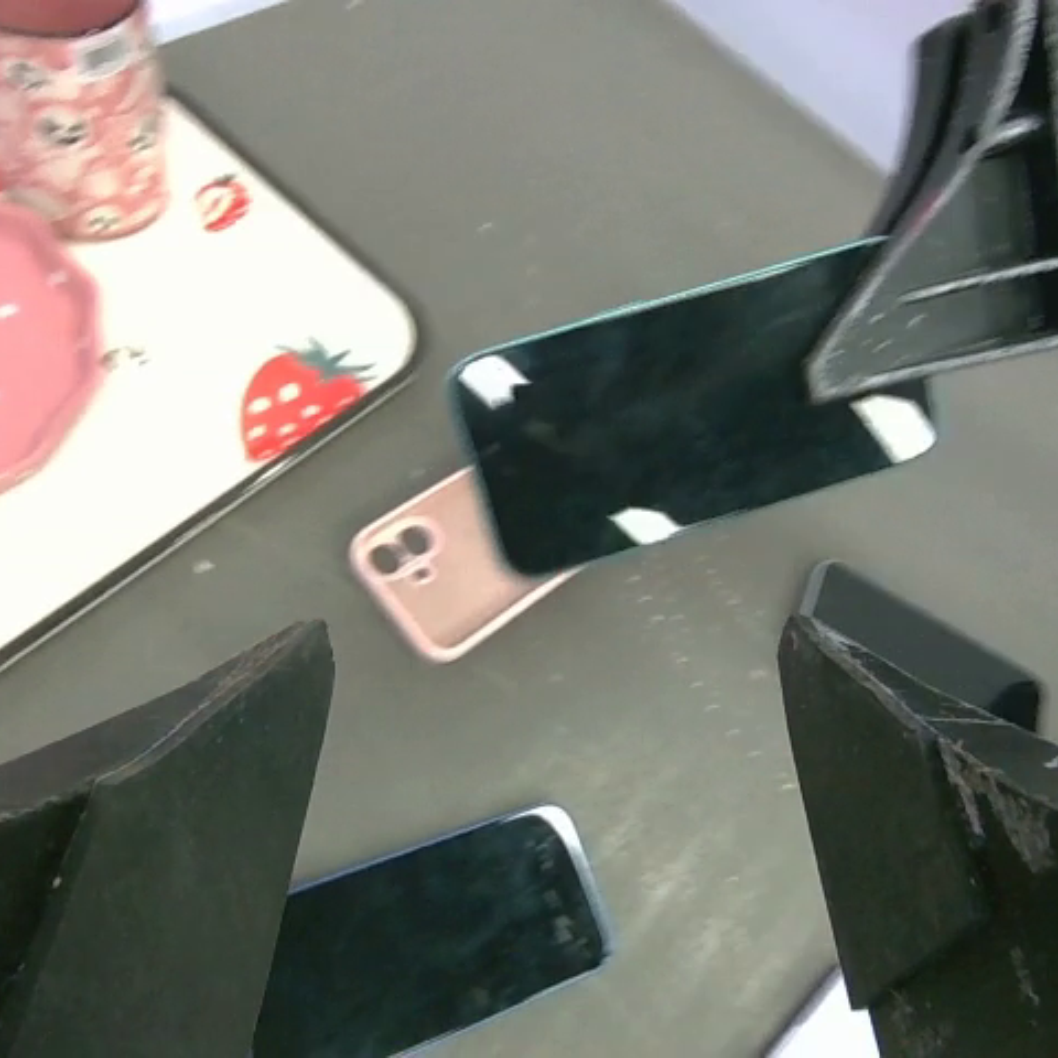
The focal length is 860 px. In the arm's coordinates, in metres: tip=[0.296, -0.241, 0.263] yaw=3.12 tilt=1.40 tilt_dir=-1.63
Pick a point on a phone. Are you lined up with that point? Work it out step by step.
Phone: pixel (430, 563)
Where the gripper would land if it went straight down: (425, 865)
Offset right in the image ≈ -0.009 m
Offset up in the image ≈ 0.140 m
Image right, in the arm's axes = (cos(yaw), sin(yaw)) = (cos(3.12), sin(3.12)) = (-1.000, 0.022)
Image up, in the arm's axes = (-sin(yaw), cos(yaw)) = (-0.022, -1.000)
Move = offset right × image right + offset up × image up = -0.009 × (-1.000, 0.022) + 0.140 × (-0.022, -1.000) = (0.006, -0.140) m
Target = tip + move = (0.296, -0.241) + (0.006, -0.140) = (0.302, -0.381) m
Distance to move = √(0.006² + (-0.140)²) = 0.140 m
Lined up (within 0.02 m)? 0.140 ≥ 0.02, so no
